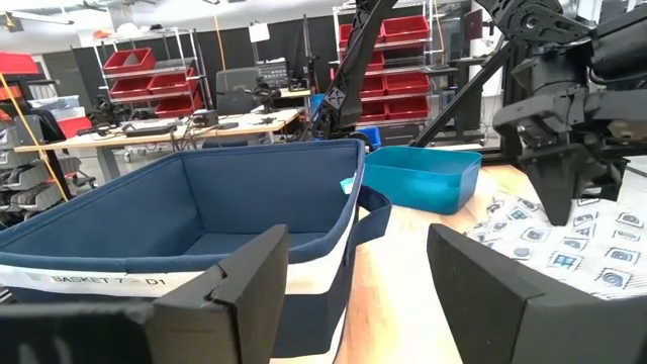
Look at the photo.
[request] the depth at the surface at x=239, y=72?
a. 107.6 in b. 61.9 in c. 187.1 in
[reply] a
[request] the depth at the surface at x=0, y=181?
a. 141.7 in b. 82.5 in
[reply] b
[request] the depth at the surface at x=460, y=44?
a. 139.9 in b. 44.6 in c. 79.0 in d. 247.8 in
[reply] a
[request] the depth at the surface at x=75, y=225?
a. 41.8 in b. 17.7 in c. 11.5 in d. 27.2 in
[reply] c
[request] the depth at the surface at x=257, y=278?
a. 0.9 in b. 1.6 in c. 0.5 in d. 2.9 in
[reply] d
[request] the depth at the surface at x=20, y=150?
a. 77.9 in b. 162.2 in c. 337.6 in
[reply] a
